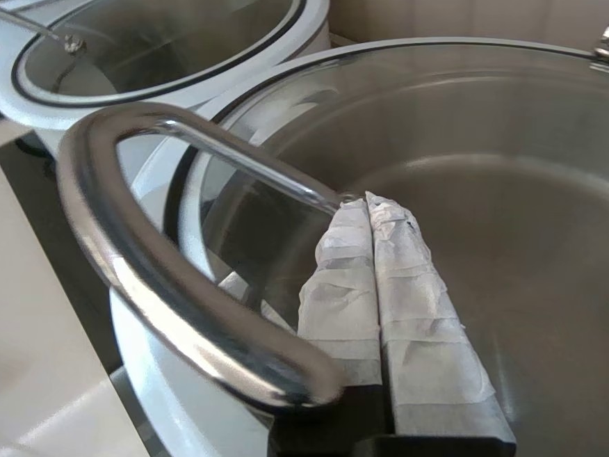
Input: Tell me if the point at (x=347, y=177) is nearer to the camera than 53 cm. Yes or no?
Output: Yes.
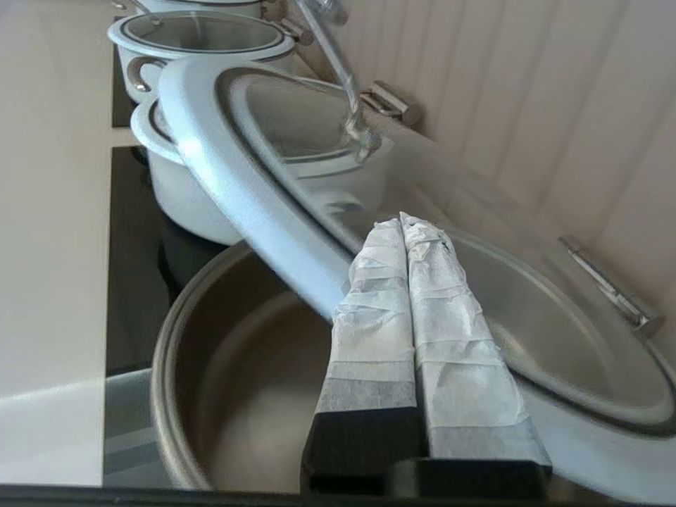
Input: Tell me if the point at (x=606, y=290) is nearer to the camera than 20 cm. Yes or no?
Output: No.
